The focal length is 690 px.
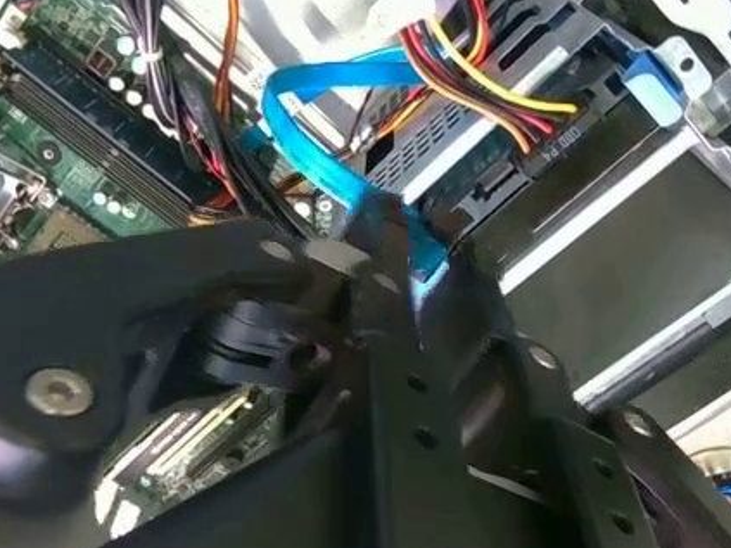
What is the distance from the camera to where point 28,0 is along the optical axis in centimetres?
29.7

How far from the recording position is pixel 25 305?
76 mm

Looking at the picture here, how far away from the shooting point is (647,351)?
0.20 meters

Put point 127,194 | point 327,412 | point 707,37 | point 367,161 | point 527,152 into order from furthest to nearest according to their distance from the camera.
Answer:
point 127,194 > point 367,161 > point 527,152 > point 707,37 > point 327,412

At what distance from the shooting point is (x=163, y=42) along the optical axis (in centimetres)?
24.9

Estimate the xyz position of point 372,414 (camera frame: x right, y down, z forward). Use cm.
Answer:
(0.1, 1.7, 8.1)

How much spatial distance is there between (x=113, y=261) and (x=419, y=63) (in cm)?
11.4

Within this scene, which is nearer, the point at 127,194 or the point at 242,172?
the point at 242,172

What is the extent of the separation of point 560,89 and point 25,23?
0.24 m

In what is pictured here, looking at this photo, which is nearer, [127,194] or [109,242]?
[109,242]

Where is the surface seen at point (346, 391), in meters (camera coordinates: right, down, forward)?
(-0.003, 0.016, 0.093)

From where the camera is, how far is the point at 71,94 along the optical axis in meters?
0.30

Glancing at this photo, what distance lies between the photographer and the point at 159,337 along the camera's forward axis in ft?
0.29

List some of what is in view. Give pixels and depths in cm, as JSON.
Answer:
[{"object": "dark plug", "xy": [560, 144], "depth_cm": 17.4}]

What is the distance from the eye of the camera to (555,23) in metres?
0.20

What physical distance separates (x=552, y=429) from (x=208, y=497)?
0.05 m

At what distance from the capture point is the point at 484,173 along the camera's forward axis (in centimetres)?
19.3

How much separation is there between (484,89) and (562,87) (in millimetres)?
25
